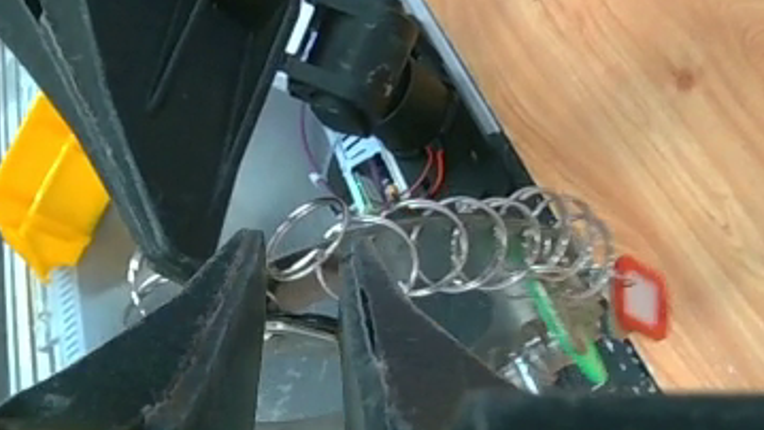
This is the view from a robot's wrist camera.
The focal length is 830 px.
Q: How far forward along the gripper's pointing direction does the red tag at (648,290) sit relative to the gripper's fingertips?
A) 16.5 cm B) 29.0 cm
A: A
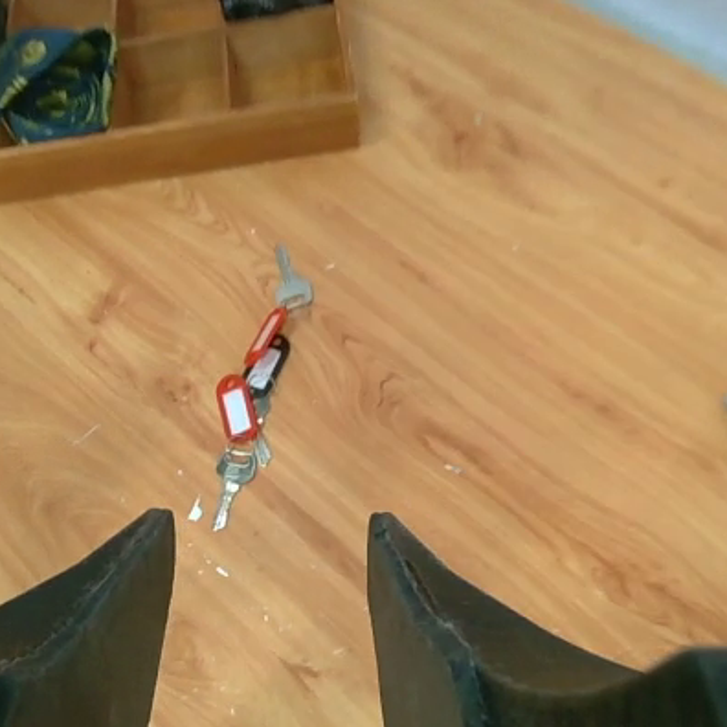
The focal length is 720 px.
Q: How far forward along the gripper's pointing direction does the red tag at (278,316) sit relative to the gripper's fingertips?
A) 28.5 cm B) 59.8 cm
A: A
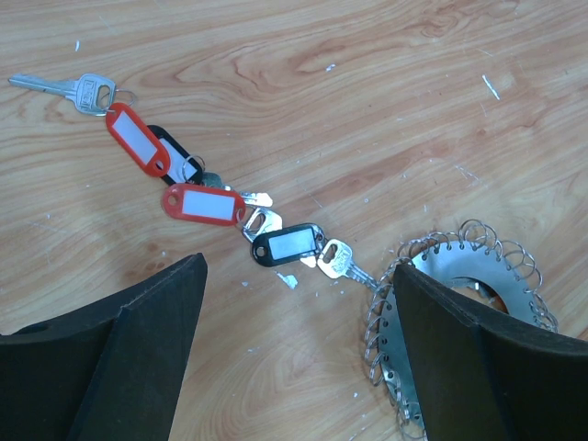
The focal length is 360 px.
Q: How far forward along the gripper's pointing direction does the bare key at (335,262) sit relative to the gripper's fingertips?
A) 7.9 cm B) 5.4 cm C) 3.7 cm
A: B
